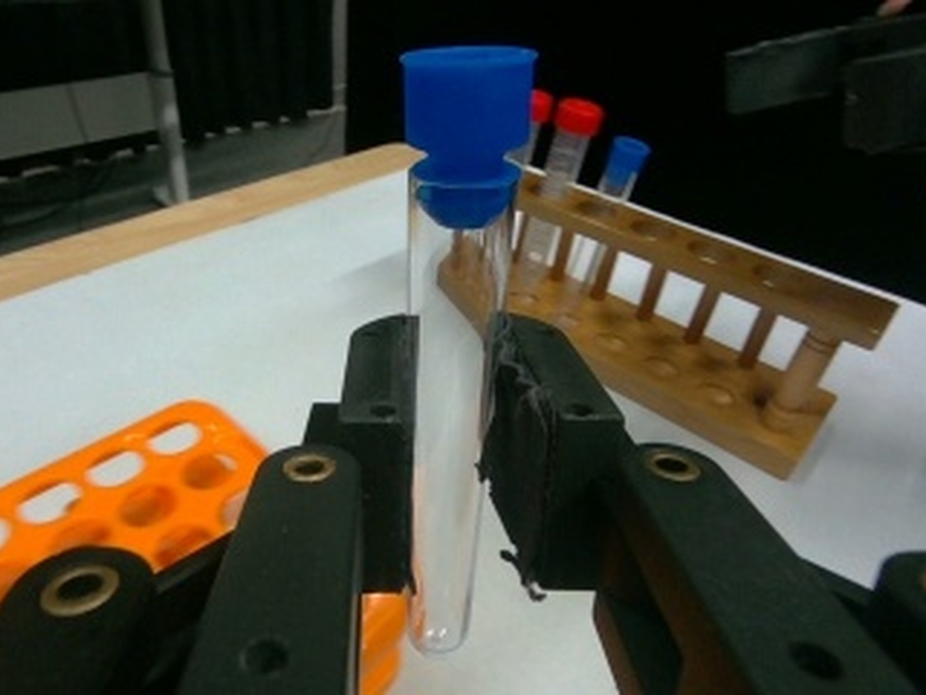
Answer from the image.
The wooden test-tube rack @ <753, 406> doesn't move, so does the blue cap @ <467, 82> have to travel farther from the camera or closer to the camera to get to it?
Farther
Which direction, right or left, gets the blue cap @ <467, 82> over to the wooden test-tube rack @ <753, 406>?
Right
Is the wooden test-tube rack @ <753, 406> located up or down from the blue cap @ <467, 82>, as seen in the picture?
Down
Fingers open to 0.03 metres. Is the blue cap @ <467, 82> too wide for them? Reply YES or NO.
NO
